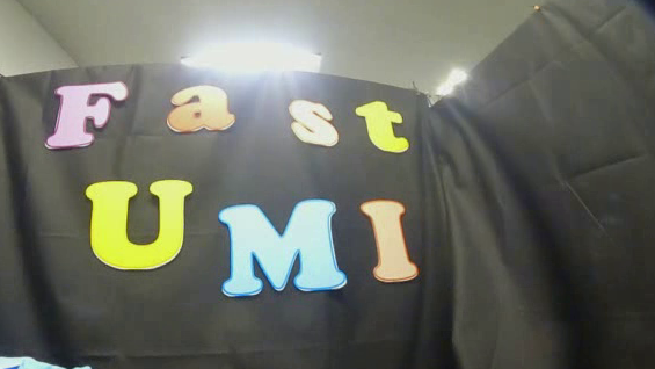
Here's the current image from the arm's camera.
Prompt: Can you tell me which is farther away, the spot at column 291, row 145 or the spot at column 325, row 82?
Response: The spot at column 325, row 82.

Prompt: What is the distance between the camera and the spot at column 212, row 181?
Response: 1.2 m.

Prompt: What is the distance between the camera and the spot at column 136, row 80?
Response: 1.3 m.

